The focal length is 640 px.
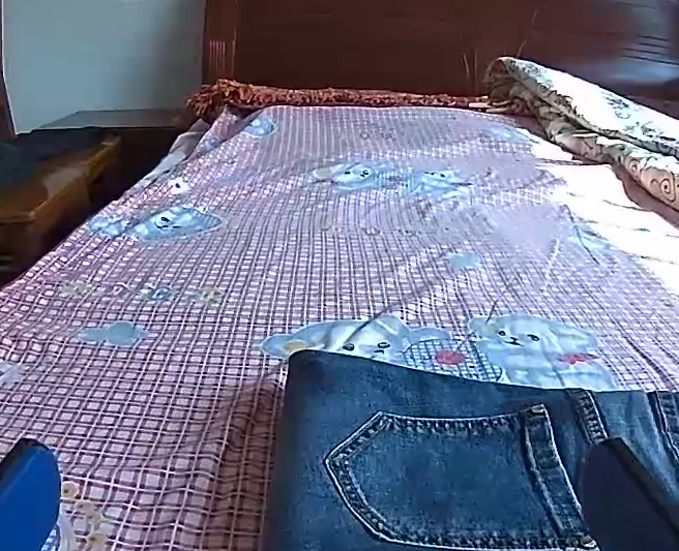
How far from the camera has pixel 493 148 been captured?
1.288 metres

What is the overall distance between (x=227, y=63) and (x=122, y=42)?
1.340 feet

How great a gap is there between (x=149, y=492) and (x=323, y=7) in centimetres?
176.0

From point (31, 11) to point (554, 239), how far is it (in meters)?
1.861

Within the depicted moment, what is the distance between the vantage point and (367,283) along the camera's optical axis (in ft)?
2.153

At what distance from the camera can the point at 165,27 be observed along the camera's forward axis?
189.4cm

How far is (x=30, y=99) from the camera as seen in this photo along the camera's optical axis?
6.381 feet

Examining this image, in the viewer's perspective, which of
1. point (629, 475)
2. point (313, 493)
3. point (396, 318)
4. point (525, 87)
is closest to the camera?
point (629, 475)

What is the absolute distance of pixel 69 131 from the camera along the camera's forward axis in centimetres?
154.8

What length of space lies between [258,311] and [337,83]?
1.441 metres

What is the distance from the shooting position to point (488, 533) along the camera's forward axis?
0.286 metres

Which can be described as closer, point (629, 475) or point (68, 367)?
point (629, 475)

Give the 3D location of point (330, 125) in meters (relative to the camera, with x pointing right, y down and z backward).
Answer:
(-0.018, -0.325, -1.360)

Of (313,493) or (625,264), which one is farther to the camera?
(625,264)

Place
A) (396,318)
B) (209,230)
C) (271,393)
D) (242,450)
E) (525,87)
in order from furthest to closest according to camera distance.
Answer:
1. (525,87)
2. (209,230)
3. (396,318)
4. (271,393)
5. (242,450)

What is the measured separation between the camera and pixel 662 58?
1.923 m

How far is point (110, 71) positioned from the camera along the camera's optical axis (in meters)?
1.931

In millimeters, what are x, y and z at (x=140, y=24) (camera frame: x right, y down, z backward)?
(-640, -815, -1883)

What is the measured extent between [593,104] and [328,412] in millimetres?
1300

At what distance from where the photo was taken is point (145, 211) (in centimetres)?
85.3

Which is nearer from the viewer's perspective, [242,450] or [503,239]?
[242,450]

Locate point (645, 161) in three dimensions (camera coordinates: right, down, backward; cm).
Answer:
(58.6, -21.6, -110.9)

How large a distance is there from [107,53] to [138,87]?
0.160 metres
